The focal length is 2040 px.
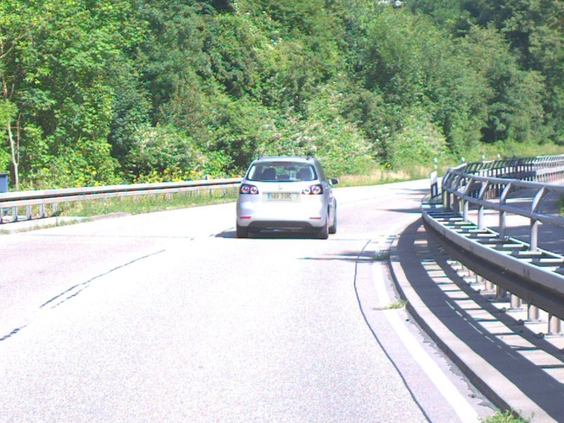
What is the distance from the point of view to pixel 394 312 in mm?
19461

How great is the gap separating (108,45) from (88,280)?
38331mm

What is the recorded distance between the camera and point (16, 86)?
51.2 metres

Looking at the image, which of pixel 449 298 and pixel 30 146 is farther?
pixel 30 146

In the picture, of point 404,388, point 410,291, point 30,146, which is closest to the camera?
point 404,388

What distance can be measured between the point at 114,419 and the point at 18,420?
1.88 feet

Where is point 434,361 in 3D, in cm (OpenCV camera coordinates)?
(111, 109, 1497)

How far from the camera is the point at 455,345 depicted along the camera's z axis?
52.5 feet

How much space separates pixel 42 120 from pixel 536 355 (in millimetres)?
43322

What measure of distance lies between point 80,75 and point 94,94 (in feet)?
2.43

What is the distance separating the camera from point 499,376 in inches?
528

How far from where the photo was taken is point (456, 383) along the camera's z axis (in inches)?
534

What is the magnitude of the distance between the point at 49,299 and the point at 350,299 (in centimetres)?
311

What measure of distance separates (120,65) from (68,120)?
5.02 m

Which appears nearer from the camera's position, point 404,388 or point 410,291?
point 404,388

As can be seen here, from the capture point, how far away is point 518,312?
18.2 m

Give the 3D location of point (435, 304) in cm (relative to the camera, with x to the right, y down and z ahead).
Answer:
(144, 87, 1935)

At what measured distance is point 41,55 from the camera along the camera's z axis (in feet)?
187

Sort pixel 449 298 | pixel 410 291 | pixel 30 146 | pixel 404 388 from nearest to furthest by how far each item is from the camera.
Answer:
pixel 404 388, pixel 449 298, pixel 410 291, pixel 30 146

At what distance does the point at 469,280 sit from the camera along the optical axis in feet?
74.8

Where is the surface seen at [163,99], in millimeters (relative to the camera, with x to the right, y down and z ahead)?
(-4347, -4075, 74716)

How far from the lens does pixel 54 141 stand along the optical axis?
5723 cm
